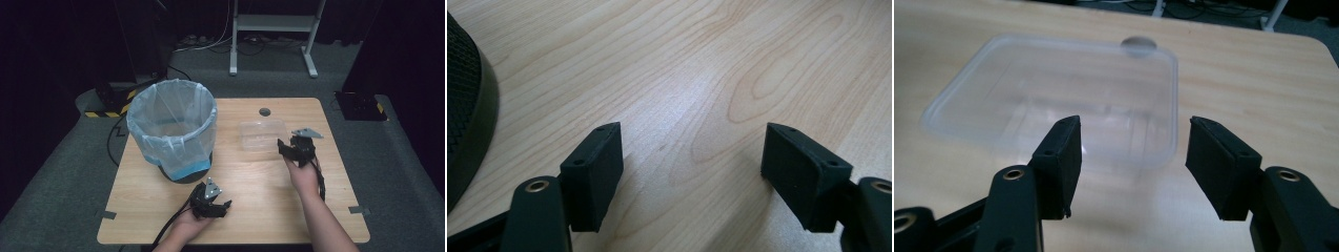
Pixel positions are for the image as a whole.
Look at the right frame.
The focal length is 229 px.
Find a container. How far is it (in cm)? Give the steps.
Pixel: (1052, 97)
Edges: (944, 90), (1177, 111)
Size in pixels = √((1177 − 944)² + (111 − 90)²) = 234 px
Physical size ≈ 26.1 cm
Distance from the camera = focal length × physical size ÷ size in pixels = 229 × 26.1 ÷ 234 = 25.5 cm
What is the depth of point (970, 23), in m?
0.345
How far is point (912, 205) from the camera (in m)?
0.179
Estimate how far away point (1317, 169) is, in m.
0.199
